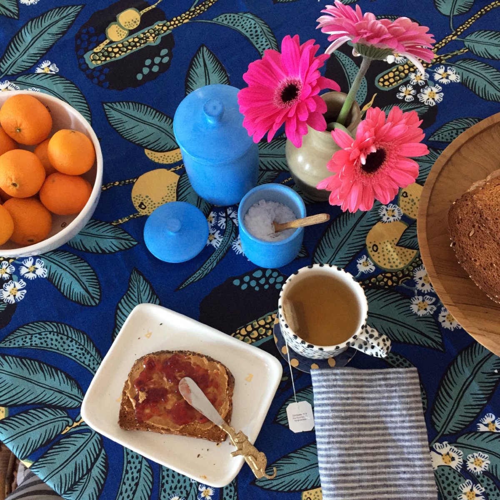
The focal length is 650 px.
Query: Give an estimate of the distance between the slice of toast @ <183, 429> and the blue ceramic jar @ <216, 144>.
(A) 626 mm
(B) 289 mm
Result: B
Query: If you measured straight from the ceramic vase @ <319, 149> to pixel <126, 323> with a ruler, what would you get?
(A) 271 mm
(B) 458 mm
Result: A
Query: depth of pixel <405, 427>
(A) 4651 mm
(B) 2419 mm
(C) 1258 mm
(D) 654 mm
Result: D
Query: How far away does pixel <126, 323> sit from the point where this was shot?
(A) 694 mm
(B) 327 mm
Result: A
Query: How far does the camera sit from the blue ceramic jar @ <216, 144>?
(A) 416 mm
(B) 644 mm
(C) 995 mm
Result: B
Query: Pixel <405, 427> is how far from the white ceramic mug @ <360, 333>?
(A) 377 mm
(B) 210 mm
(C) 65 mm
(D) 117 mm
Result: D
